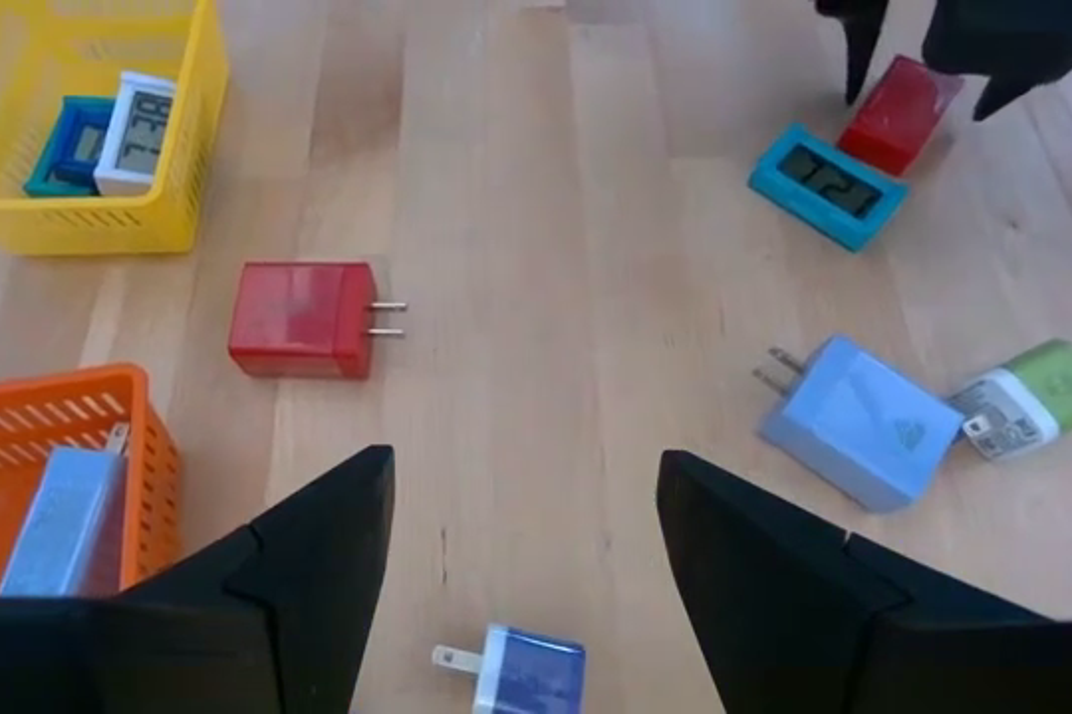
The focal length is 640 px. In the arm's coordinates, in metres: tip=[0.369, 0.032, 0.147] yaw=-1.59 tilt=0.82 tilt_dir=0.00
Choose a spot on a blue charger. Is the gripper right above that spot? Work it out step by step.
Blue charger: at (517, 671)
Spot straight below the gripper: (503, 593)
Offset right in the picture ≈ 0.003 m
Offset up in the picture ≈ -0.028 m
Picture right, in the arm's axes = (cos(yaw), sin(yaw)) = (cos(-1.59), sin(-1.59)) = (-0.019, -1.000)
Picture up, in the arm's axes = (-sin(yaw), cos(yaw)) = (1.000, -0.019)
Move = offset right · picture right + offset up · picture up = 0.003 · (-0.019, -1.000) + (-0.028) · (1.000, -0.019) = (-0.028, -0.002) m
Target = tip + move = (0.369, 0.032) + (-0.028, -0.002) = (0.341, 0.030) m
Distance to move = √((-0.028)² + (-0.002)²) = 0.028 m
Lined up (within 0.02 m)? 0.028 ≥ 0.02, so no
